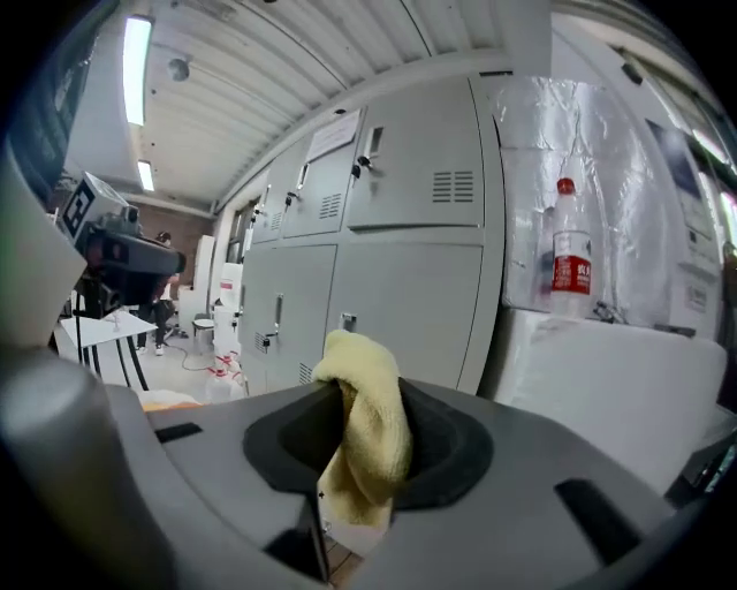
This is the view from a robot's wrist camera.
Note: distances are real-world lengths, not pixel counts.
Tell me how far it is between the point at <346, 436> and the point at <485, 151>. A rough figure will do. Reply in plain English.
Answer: Measured in 3D, the distance from the point at <346, 436> to the point at <485, 151> is 0.42m.
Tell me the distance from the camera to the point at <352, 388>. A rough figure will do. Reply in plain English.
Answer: The picture puts the point at <352, 388> at a depth of 0.09m.
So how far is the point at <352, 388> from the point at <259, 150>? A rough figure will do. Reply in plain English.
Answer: A straight line from the point at <352, 388> to the point at <259, 150> would be 3.04m long.
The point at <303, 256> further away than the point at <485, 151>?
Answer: Yes
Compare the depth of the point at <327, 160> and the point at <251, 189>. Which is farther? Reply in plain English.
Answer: Looking at the point at <327, 160> and the point at <251, 189>, the one further back is the point at <251, 189>.
